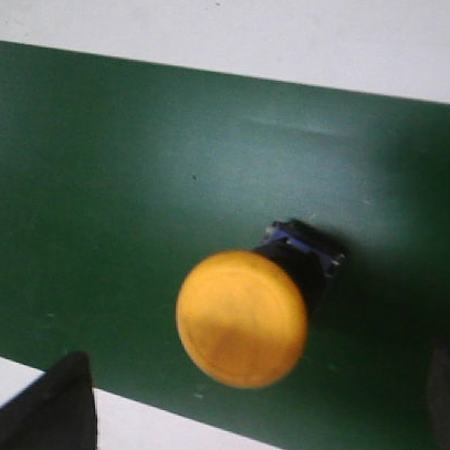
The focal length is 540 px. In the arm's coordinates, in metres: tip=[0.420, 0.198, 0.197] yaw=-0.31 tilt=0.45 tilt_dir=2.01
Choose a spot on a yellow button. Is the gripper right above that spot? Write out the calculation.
Yellow button: pixel (241, 309)
Spot straight below the gripper: (300, 359)
Offset right in the image: about -0.016 m
Offset up in the image: about 0.014 m
Image right, in the arm's axes = (cos(yaw), sin(yaw)) = (cos(-0.31), sin(-0.31)) = (0.952, -0.305)
Image up, in the arm's axes = (-sin(yaw), cos(yaw)) = (0.305, 0.952)
Move = offset right * image right + offset up * image up = -0.016 * (0.952, -0.305) + 0.014 * (0.305, 0.952) = (-0.011, 0.018) m
Goal = tip + move = (0.420, 0.198) + (-0.011, 0.018) = (0.409, 0.216) m
Distance to move = sqrt((-0.011)^2 + 0.018^2) = 0.021 m
Lined up (within 0.02 m)? 0.021 >= 0.02, so no
